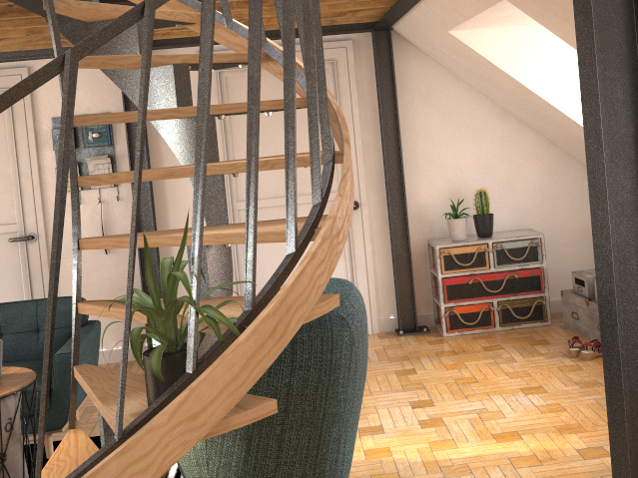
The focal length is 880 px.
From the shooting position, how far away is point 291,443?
12.0ft

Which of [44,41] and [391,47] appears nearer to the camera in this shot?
[44,41]

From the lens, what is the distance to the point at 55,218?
7.64 ft

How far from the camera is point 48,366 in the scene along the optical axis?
2.36m

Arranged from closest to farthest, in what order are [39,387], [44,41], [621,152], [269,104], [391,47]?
[621,152], [269,104], [39,387], [44,41], [391,47]

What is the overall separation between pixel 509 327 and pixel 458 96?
1824 millimetres

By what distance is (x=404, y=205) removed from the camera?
22.4ft

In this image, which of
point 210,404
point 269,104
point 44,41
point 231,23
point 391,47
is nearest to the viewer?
point 210,404

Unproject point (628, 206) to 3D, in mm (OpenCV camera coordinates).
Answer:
(761, -80, 2145)

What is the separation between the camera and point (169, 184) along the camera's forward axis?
6.84 m

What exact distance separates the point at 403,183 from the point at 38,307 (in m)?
2.80

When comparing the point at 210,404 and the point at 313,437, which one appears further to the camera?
the point at 313,437

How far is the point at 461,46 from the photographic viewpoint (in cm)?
568

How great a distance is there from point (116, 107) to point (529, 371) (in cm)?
358

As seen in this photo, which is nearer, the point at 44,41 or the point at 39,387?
the point at 39,387

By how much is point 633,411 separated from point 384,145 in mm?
4668

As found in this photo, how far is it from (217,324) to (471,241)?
14.0 ft

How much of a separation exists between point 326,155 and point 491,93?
370 centimetres

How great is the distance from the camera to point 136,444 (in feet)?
7.87

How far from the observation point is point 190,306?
255 centimetres

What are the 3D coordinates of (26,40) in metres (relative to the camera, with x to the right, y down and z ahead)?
(-1.91, -1.30, 5.77)

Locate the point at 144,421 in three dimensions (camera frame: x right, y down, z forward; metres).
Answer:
(-0.47, 0.49, 2.47)

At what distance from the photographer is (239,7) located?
5039mm
